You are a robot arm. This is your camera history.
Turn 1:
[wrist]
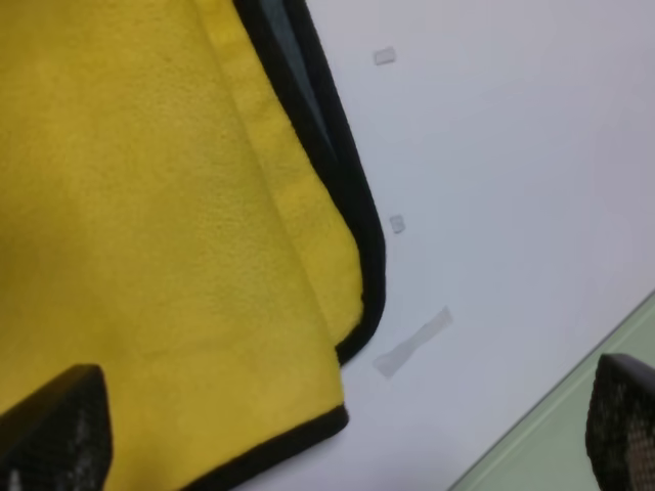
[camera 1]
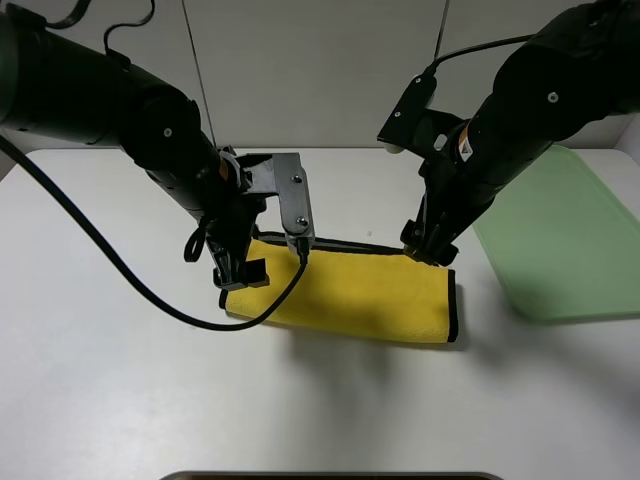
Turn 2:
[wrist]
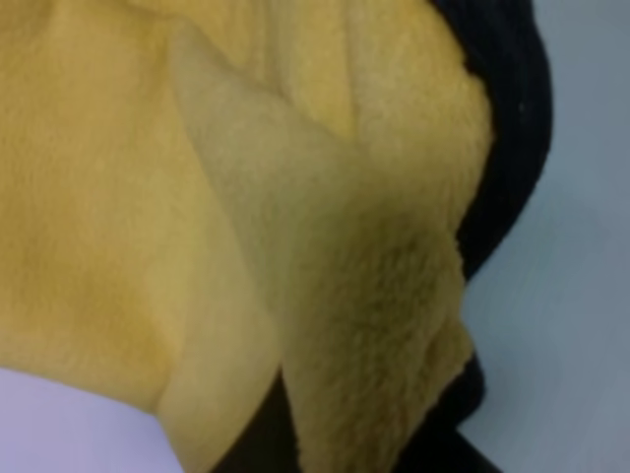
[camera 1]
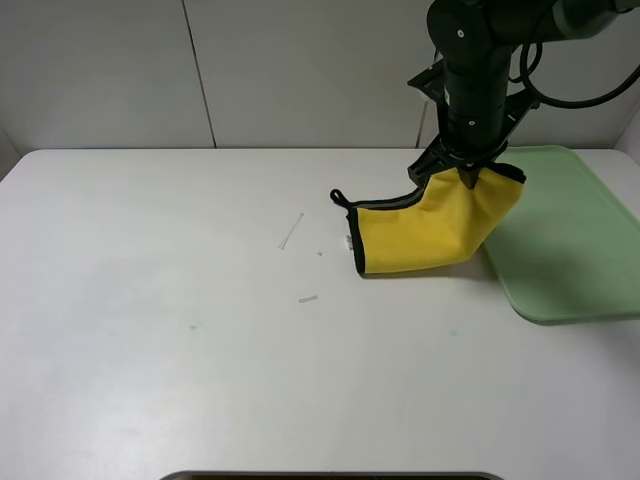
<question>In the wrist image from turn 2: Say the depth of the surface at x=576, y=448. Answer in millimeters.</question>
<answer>353 millimeters</answer>
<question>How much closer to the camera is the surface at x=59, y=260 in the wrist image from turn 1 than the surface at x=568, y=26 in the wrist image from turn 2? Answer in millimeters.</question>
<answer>67 millimeters</answer>
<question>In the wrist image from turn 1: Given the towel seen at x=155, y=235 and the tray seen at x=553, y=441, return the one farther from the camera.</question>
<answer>the tray</answer>
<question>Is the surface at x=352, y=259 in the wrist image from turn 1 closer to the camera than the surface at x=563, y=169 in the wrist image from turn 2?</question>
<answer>yes</answer>
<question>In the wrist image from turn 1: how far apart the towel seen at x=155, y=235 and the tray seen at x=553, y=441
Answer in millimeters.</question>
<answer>207 millimeters</answer>
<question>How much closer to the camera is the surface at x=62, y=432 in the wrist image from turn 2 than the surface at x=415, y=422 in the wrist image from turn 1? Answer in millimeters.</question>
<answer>40 millimeters</answer>
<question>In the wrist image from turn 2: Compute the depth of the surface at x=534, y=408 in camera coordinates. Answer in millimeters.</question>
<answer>330 millimeters</answer>
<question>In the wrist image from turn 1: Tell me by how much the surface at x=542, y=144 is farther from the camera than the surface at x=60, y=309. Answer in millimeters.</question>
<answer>81 millimeters</answer>
